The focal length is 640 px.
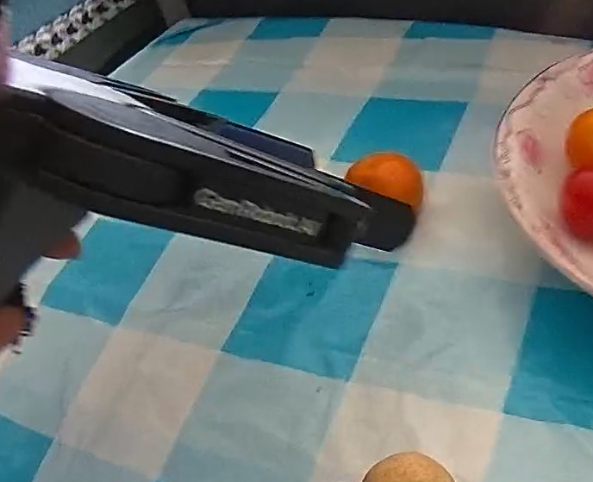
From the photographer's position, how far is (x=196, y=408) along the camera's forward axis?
0.747 ft

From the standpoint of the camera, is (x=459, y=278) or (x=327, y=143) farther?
(x=327, y=143)

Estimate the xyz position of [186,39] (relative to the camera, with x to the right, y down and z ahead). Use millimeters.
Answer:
(-82, -146, 444)

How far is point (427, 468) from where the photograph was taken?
0.422 ft

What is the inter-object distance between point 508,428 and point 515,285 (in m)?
0.059

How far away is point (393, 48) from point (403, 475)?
285 mm

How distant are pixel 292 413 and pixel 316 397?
0.033 feet

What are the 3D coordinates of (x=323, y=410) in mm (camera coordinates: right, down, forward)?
(9, 57, 212)

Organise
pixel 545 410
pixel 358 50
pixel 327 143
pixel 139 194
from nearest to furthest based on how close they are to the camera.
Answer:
1. pixel 139 194
2. pixel 545 410
3. pixel 327 143
4. pixel 358 50

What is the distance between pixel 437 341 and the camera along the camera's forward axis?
0.714 ft

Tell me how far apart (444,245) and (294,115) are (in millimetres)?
128

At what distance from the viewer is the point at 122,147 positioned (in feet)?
0.440

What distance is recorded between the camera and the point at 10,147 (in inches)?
4.90

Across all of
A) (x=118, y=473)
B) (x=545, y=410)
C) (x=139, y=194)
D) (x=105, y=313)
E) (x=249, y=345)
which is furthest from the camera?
(x=105, y=313)

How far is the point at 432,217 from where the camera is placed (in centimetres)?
26.0

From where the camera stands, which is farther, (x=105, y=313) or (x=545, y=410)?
(x=105, y=313)

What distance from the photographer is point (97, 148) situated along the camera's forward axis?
13.1 cm

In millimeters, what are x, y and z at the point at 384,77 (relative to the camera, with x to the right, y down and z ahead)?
(46, -91, 343)

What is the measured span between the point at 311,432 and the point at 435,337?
5.5 cm

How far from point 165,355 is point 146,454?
43 mm

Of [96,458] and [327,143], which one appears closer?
[96,458]

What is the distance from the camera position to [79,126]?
0.130m

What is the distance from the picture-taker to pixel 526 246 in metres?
0.236
